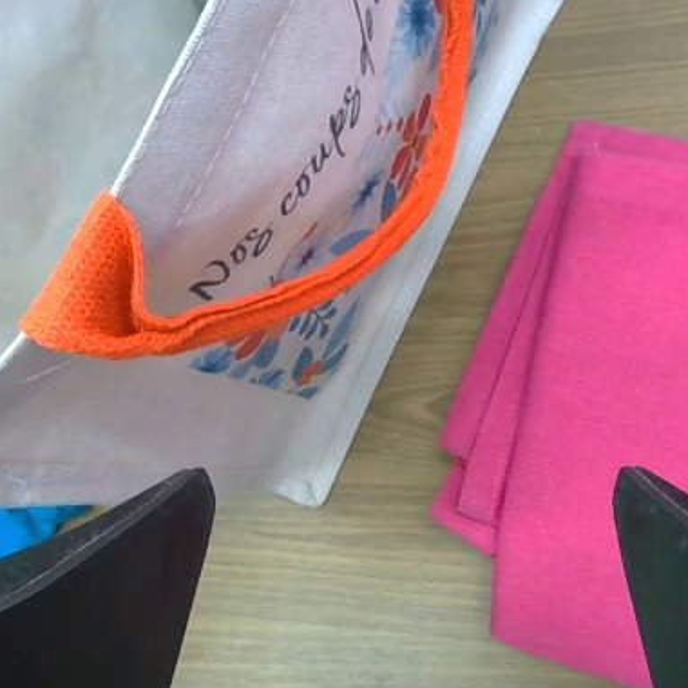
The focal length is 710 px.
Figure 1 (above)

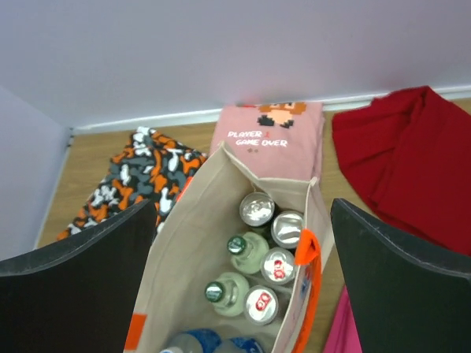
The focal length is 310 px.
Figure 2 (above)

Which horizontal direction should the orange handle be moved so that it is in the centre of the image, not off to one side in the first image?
right
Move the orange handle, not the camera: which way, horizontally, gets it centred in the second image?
left
